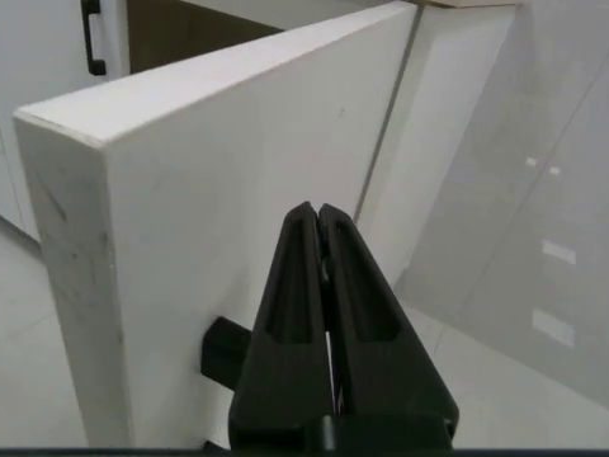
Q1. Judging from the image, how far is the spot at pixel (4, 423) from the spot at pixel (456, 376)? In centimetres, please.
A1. roughly 87.5 cm

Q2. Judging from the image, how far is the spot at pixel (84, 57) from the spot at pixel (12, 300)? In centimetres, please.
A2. roughly 53.9 cm

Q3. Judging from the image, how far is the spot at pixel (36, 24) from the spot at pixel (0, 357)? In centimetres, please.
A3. roughly 57.3 cm

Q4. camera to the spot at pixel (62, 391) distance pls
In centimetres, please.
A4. roughly 69.1 cm

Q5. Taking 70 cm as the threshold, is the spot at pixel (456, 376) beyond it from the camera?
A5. yep

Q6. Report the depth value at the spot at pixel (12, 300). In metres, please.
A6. roughly 0.819 m

